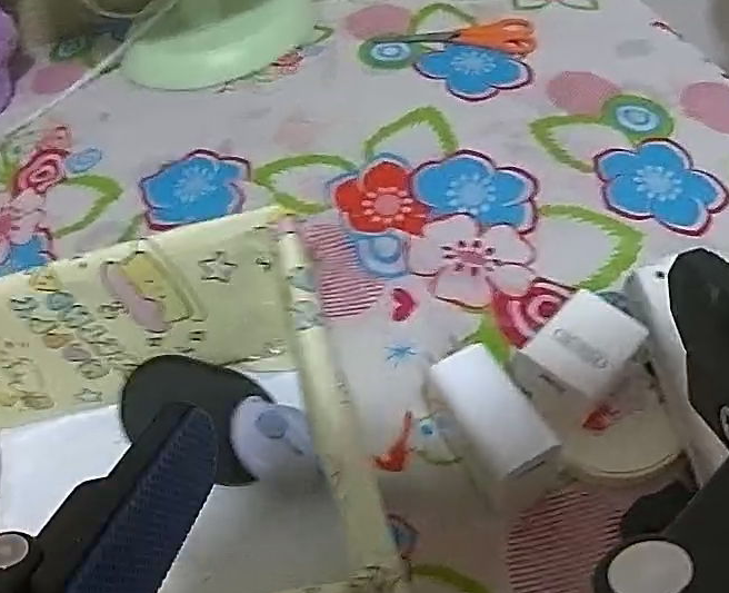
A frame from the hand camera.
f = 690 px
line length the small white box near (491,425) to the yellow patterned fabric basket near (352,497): 8.4 centimeters
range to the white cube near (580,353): 27.6 centimeters
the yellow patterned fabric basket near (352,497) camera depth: 18.6 centimeters
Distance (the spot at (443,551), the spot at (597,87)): 33.5 centimeters
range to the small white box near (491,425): 25.2 centimeters
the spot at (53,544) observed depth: 8.1 centimeters
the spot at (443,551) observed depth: 26.6 centimeters
